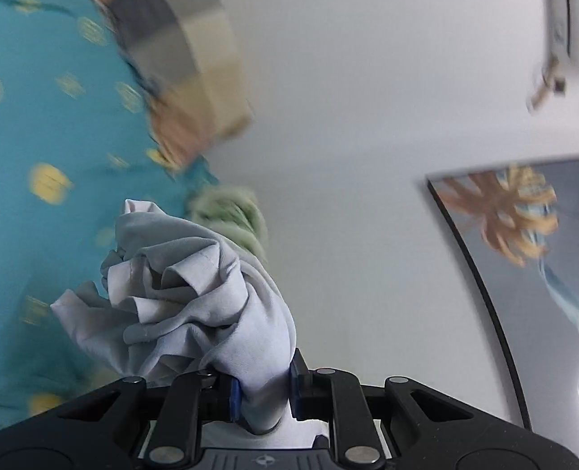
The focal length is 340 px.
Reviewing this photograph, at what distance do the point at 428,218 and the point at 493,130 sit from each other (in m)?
0.711

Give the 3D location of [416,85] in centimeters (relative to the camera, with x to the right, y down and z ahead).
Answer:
(50.9, -60.7, 121.0)

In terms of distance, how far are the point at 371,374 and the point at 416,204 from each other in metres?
0.633

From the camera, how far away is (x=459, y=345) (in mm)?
791

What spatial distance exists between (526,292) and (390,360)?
18.05 inches

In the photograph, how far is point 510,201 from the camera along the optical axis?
1.042m

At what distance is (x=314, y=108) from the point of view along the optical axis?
1.239m

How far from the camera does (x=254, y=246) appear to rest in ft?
2.728

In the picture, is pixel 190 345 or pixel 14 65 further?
pixel 14 65

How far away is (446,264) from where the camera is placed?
3.183 feet

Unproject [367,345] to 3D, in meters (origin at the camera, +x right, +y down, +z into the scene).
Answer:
(0.212, 0.289, 0.867)

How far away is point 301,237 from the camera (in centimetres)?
119.9

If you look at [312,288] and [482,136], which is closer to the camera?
[312,288]

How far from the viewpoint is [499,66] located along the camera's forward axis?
1146mm

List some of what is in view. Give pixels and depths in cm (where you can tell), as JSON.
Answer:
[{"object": "checked pillow", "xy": [181, 43], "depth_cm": 73.6}, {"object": "crumpled white garment", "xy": [192, 307]}, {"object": "green cloth", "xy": [231, 217], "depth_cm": 91.8}]

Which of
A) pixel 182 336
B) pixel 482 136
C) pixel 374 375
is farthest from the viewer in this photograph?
pixel 482 136

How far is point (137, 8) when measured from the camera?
621 millimetres

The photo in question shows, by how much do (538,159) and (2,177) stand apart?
1.697 meters
